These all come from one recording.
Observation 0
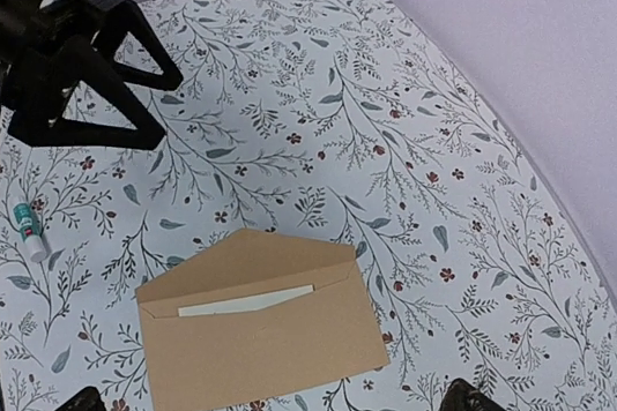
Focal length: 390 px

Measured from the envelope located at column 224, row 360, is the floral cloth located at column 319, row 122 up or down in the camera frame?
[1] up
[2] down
1
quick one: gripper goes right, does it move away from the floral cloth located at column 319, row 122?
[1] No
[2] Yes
1
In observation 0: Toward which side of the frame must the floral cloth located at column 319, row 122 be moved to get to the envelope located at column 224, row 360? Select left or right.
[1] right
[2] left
2
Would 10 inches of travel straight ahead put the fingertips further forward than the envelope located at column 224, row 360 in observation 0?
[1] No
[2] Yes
2
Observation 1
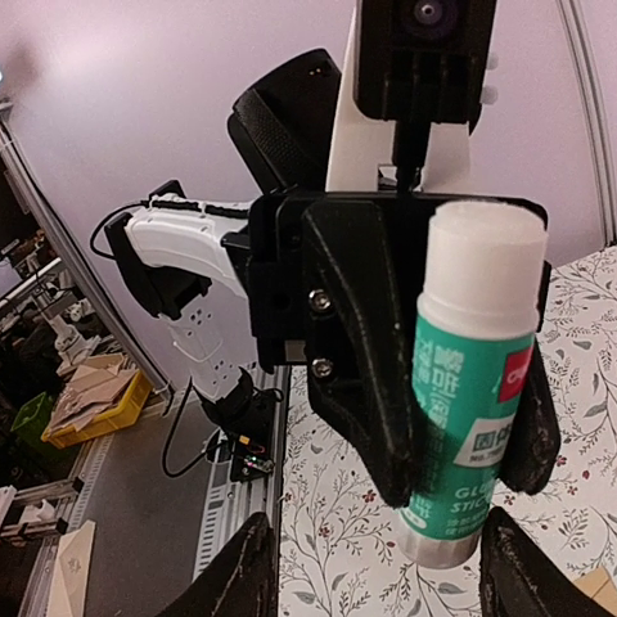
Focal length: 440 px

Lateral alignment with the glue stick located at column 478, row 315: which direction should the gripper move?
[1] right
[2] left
1
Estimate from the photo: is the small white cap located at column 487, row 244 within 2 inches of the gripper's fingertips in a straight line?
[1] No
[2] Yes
1
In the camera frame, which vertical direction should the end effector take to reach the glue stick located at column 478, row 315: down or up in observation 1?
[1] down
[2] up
2
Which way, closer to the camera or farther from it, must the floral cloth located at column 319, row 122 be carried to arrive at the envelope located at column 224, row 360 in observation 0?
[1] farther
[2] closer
2
